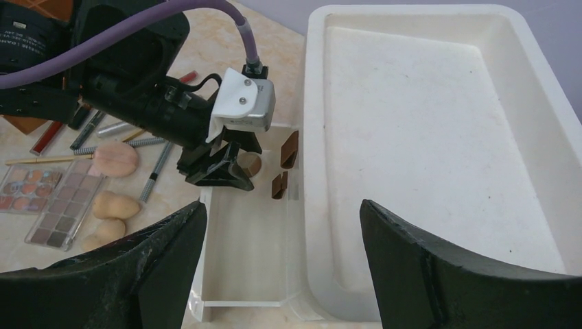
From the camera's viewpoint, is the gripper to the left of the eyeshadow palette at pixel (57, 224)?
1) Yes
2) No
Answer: 2) No
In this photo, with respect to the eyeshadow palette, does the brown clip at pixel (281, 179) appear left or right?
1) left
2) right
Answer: 2) right
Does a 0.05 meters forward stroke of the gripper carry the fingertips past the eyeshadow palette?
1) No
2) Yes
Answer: 1) No
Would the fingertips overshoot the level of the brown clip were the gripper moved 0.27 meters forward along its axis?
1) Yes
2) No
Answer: 1) Yes
